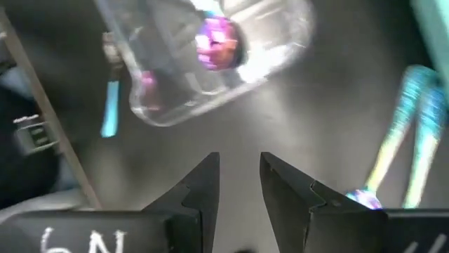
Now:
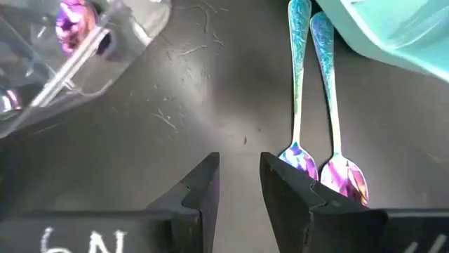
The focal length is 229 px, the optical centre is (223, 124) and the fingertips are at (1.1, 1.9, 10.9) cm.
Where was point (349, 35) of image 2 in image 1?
out of view
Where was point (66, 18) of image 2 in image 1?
[215, 37]
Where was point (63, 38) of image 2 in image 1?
[206, 51]
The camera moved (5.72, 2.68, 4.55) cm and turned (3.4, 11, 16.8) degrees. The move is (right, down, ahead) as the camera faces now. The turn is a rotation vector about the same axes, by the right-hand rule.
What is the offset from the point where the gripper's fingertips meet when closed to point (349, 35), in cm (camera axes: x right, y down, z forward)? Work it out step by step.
Same point in image 1: out of view, so can't triangulate
Depth ≈ 19.1 cm
Right of the camera = (x − centre x) × depth ÷ focal length = (349 − 223) × 19.1 ÷ 229 = 10.5 cm
Down from the camera = (y − centre y) × depth ÷ focal length = (35 − 124) × 19.1 ÷ 229 = -7.4 cm
From the fingertips = (right, down, depth) − fingertips = (10.5, -7.4, 19.1) − (1.1, 1.9, 10.9) = (9.4, -9.3, 8.2) cm
Would the fingertips close on that exact spot? no
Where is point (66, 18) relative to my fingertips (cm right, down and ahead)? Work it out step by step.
Same point in image 1: (215, 37)
Lens distortion: small
Corrected for the turn = (215, 37) rotated by (-3.4, -11, -16.8) degrees = (148, 62)
Parallax in x = 148 − 66 = 82 px
Pixels from centre = 148 − 223 = -75 px
Depth = (focal length × move right − pixels from centre × move ahead) ÷ parallax = (229 × 5.72 − (-75) × 4.55) ÷ 82 = (1309.88 − (-341.25)) ÷ 82 = 1651.13 ÷ 82 = 20.1 cm
Right of the camera ≈ -13.9 cm
Down from the camera ≈ -9.4 cm
From the fingertips = (right, down, depth) − fingertips = (-13.9, -9.4, 20.1) − (1.1, 1.9, 10.9) = (-15.0, -11.3, 9.2) cm
Would the fingertips close on that exact spot? no
